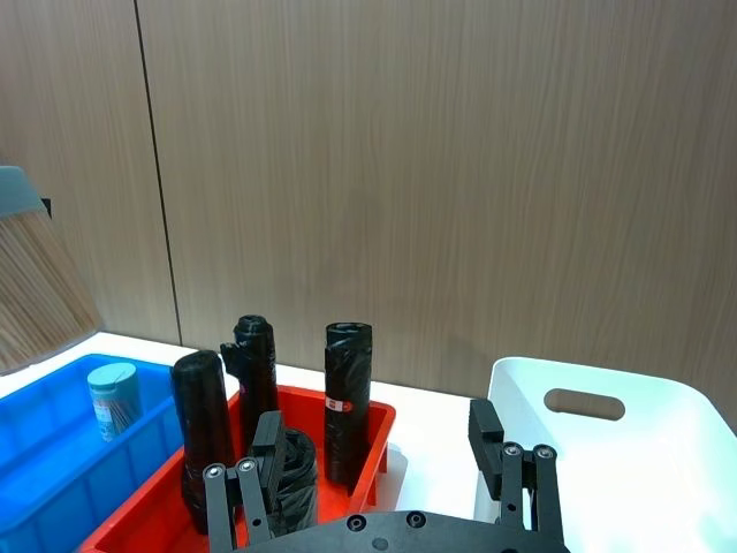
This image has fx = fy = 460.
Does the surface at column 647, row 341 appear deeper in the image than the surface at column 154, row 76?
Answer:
No.
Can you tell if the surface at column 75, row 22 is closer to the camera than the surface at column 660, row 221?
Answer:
No.
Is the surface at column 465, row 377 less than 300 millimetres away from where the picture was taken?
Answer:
No.
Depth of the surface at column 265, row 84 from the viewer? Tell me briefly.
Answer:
Roughly 587 millimetres from the viewpoint.
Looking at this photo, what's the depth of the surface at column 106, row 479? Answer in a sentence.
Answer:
I'd estimate 411 millimetres.
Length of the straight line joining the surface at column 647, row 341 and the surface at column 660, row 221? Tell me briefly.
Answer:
Around 146 millimetres, point to point.
